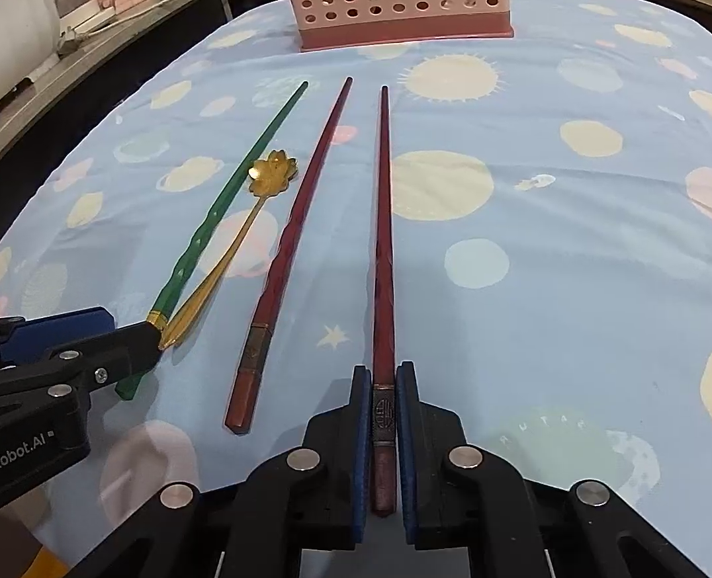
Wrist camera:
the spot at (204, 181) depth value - 0.223 metres.
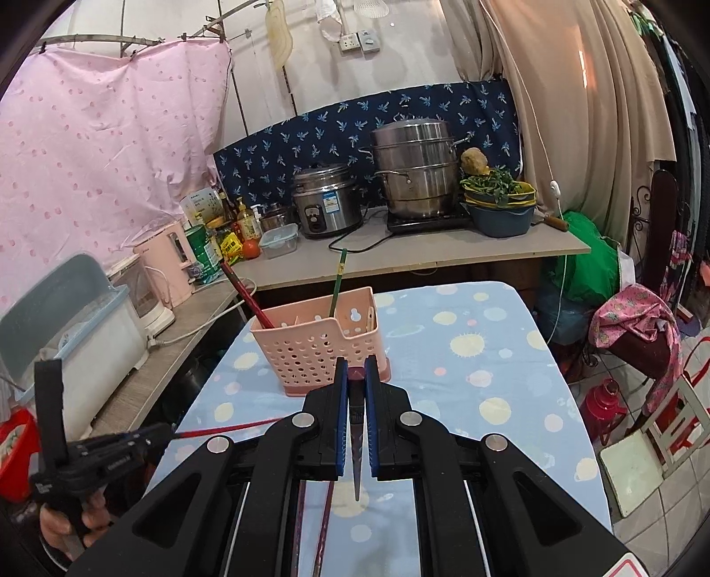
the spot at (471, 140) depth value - 0.949 metres.
